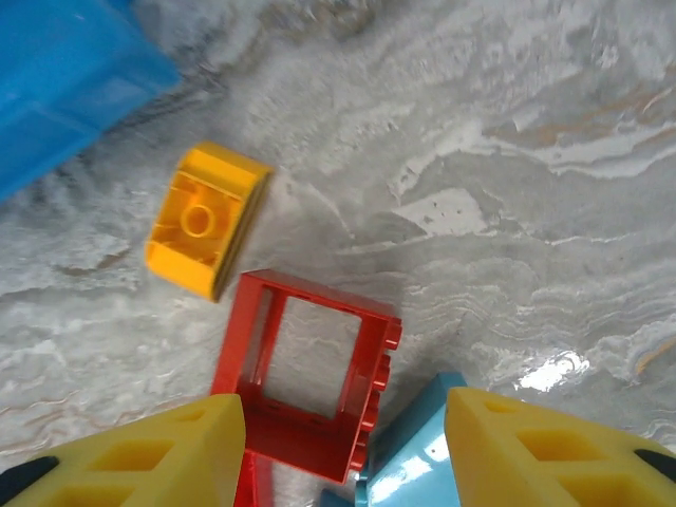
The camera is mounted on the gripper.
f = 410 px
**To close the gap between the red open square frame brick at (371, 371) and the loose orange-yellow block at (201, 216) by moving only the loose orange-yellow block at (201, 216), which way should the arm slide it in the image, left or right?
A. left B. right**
B

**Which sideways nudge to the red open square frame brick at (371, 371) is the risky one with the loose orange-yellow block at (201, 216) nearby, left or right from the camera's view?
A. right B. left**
B

